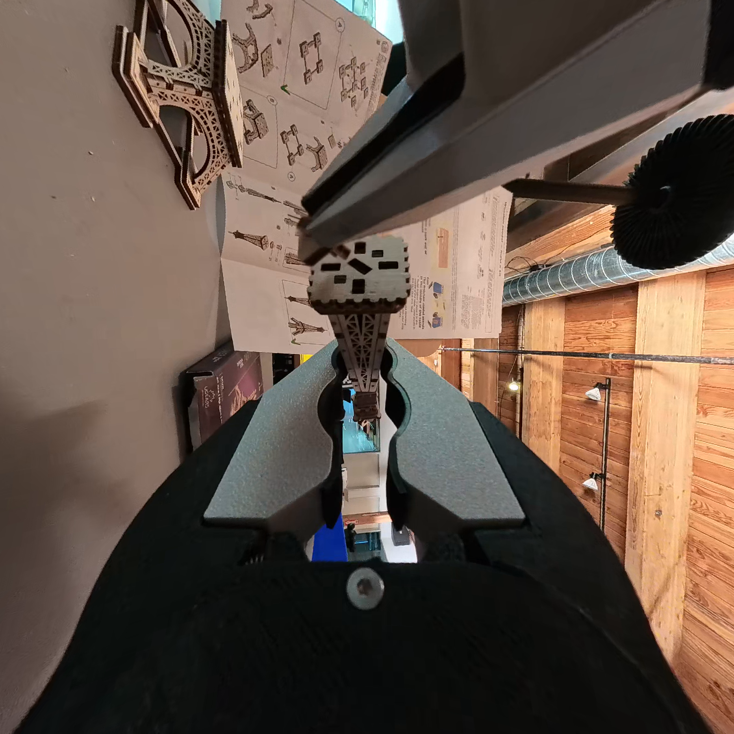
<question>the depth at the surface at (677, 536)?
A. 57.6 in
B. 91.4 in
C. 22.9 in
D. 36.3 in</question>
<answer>B.</answer>
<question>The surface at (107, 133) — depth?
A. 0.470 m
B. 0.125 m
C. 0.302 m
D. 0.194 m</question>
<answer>B.</answer>
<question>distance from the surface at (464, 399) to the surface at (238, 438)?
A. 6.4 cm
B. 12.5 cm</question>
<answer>A.</answer>
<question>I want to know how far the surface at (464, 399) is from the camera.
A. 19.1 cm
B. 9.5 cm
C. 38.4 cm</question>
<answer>B.</answer>
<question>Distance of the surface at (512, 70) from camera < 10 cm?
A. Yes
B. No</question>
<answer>A.</answer>
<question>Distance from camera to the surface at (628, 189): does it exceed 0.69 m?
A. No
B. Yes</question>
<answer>B.</answer>
